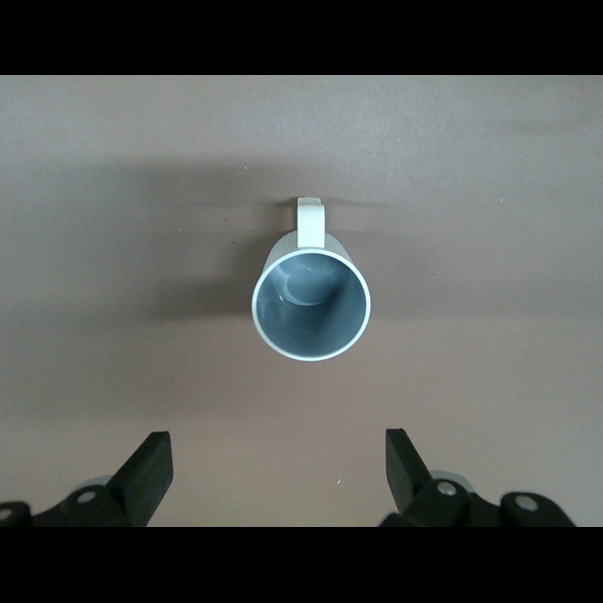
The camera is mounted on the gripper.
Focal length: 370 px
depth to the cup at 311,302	0.343 meters.
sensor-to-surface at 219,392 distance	0.384 meters.
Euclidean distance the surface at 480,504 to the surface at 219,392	0.316 meters.
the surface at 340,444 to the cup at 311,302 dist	0.179 meters.
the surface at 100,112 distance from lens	0.284 meters.
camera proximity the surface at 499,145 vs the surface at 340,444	The surface at 499,145.
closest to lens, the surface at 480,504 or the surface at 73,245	The surface at 480,504.
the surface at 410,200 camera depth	0.309 meters.
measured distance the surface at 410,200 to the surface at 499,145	0.080 meters.
